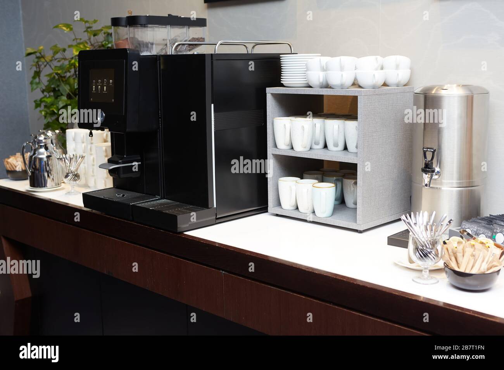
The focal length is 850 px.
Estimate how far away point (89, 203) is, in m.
2.922
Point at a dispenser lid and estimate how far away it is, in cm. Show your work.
Pixel: (165, 21)
Endpoints: (126, 19), (206, 22)
Size in pixels = √((206 - 126)² + (22 - 19)²) = 80 px
Actual size ≈ 27.1 cm
Distance = focal length × actual size / size in pixels = 850 × 27.1 / 80 = 287.9 cm
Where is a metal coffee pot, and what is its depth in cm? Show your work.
Pixel: (41, 162)
Endpoints: (37, 134), (45, 187)
Size in pixels = √((45 - 37)² + (187 - 134)²) = 54 px
Actual size ≈ 21.3 cm
Distance = focal length × actual size / size in pixels = 850 × 21.3 / 54 = 335.3 cm
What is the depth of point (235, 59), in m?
2.683
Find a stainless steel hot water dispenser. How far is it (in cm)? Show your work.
Pixel: (449, 150)
Endpoints: (451, 84), (453, 224)
Size in pixels = √((453 - 451)² + (224 - 84)²) = 140 px
Actual size ≈ 40.6 cm
Distance = focal length × actual size / size in pixels = 850 × 40.6 / 140 = 246.5 cm
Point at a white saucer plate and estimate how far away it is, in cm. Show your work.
Pixel: (418, 266)
Endpoints: (393, 262), (443, 267)
Size in pixels = √((443 - 393)² + (267 - 262)²) = 50 px
Actual size ≈ 13.2 cm
Distance = focal length × actual size / size in pixels = 850 × 13.2 / 50 = 224.4 cm
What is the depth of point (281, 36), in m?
3.206
